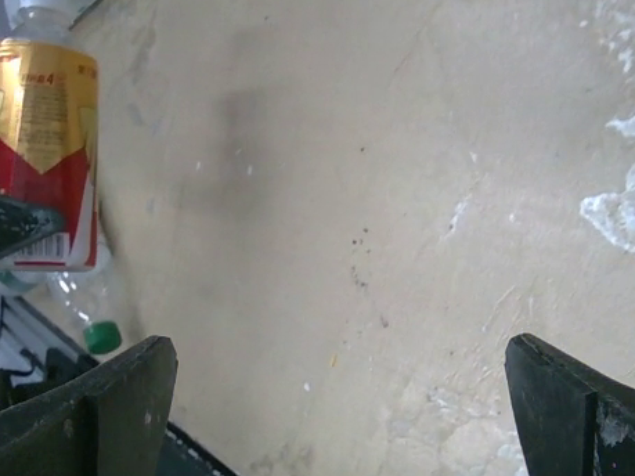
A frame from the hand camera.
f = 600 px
depth to the surface at (332, 404) ... 38 centimetres.
depth at the surface at (357, 35) ... 38 centimetres.
the surface at (209, 320) vs the surface at (306, 339) nearer camera ... The surface at (306, 339).
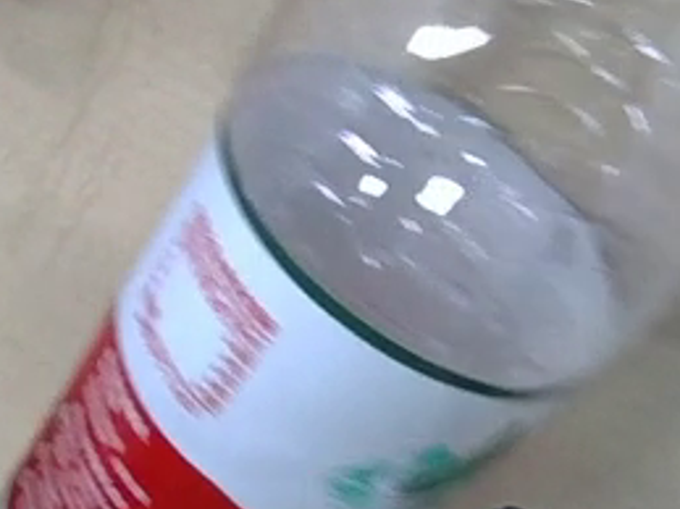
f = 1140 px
depth to the surface at (64, 145) ... 25 centimetres.
depth at the surface at (32, 224) ... 26 centimetres.
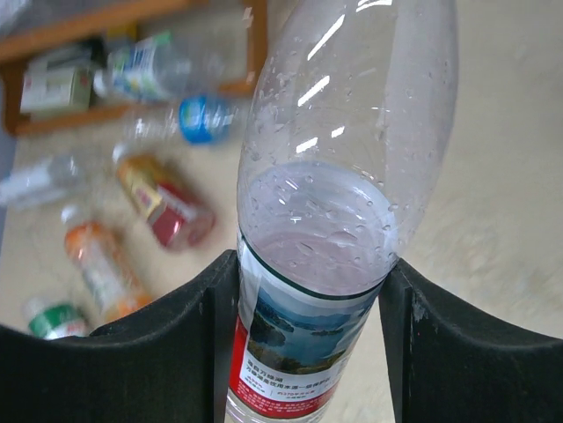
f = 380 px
depth to the surface at (107, 109) ... 61 centimetres.
depth at the surface at (200, 289) ... 10 centimetres.
